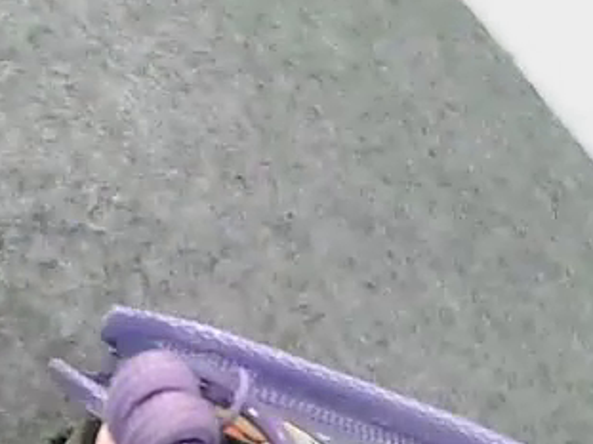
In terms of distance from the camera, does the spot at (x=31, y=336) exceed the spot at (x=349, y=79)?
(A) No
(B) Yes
A
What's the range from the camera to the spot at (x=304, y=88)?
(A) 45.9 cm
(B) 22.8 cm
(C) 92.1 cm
A
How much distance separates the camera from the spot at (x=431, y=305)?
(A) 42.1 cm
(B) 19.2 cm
A
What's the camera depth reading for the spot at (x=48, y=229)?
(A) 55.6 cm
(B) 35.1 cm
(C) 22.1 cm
B
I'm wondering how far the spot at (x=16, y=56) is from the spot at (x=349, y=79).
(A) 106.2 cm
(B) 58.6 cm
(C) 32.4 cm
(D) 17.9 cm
D
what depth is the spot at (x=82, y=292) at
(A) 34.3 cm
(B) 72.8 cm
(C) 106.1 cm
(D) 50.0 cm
A
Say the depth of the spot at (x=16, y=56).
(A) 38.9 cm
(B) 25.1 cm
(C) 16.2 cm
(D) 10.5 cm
A
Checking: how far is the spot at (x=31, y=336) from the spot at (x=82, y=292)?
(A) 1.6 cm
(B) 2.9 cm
B
